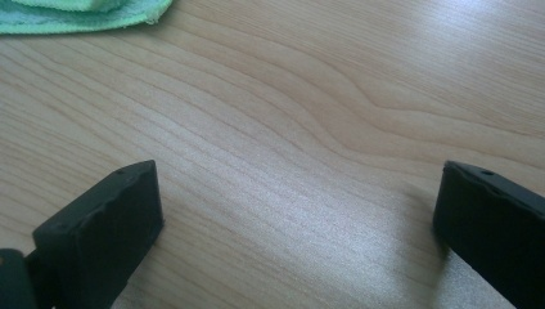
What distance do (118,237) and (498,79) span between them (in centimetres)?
15.9

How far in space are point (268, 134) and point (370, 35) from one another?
75 millimetres

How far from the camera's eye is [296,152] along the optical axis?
0.355 feet

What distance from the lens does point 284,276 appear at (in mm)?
89

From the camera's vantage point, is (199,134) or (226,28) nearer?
(199,134)

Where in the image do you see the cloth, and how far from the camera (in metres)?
(82, 14), 0.138 metres

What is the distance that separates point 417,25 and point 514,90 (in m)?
0.05

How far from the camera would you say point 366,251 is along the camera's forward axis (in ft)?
0.30

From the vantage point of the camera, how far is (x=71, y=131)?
11.2 centimetres

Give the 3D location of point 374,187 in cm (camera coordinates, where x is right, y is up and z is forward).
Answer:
(3.8, -1.2, 10.2)

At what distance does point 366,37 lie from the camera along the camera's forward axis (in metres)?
0.14

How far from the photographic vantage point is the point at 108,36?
0.14m

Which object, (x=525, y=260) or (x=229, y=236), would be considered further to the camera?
(x=229, y=236)

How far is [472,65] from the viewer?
0.421ft

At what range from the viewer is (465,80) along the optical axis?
12.4 centimetres

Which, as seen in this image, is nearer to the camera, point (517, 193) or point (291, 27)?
point (517, 193)

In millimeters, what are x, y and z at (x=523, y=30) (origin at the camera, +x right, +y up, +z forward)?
(125, 62, 138)

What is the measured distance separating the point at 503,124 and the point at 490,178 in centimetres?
6.3
